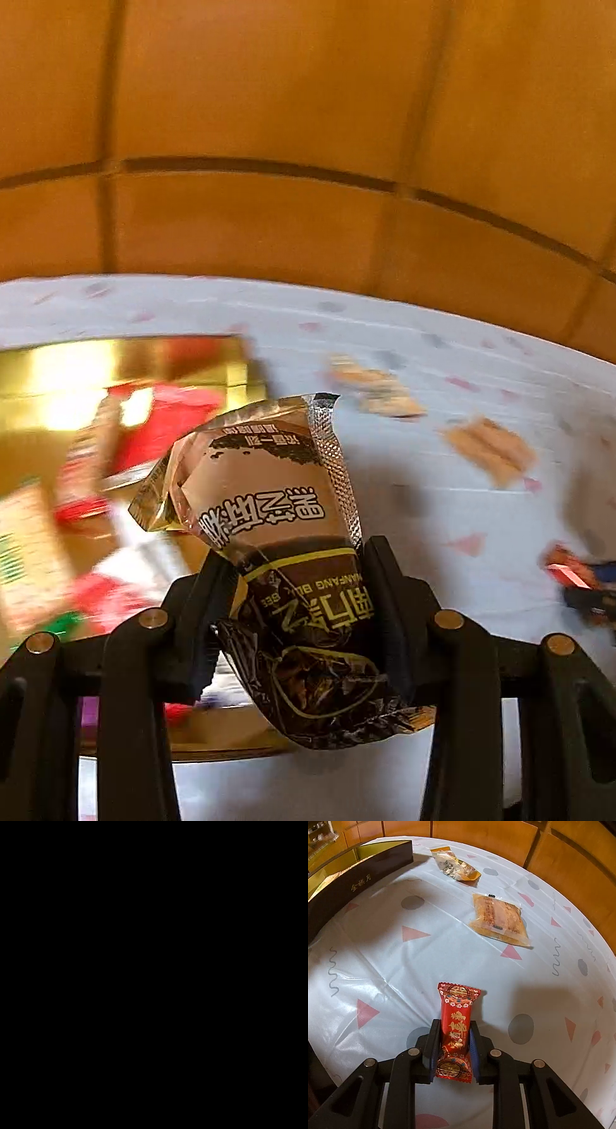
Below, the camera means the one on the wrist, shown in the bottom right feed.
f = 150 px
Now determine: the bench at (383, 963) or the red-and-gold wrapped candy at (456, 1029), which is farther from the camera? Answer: The farther one is the bench.
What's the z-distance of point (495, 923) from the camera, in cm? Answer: It's about 14.6 centimeters away.
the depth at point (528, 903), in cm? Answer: About 21.4 centimeters.
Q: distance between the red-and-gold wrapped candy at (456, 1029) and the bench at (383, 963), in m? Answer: They're about 0.096 meters apart.
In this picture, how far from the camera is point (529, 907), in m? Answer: Approximately 0.209 meters.
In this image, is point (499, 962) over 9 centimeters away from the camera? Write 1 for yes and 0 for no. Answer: 1
